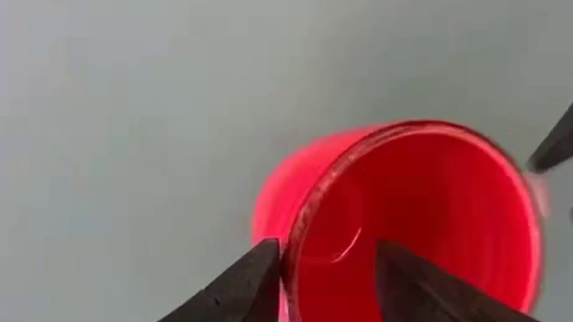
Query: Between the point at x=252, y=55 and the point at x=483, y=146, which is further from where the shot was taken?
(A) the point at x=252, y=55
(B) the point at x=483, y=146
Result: A
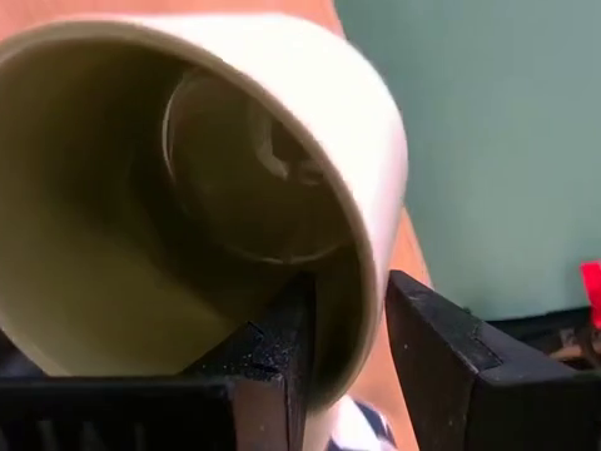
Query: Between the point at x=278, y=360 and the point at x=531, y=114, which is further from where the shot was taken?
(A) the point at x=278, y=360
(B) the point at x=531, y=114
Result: B
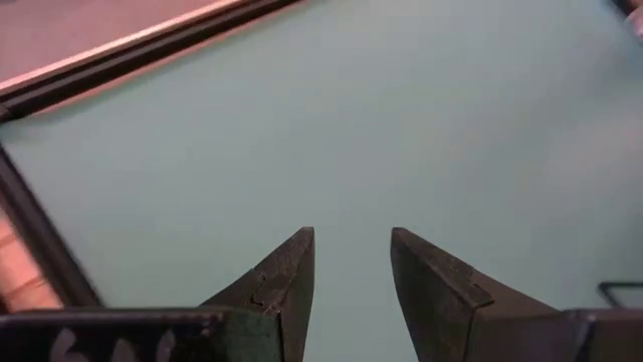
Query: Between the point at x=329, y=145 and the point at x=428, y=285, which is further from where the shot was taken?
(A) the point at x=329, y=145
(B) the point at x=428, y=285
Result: A
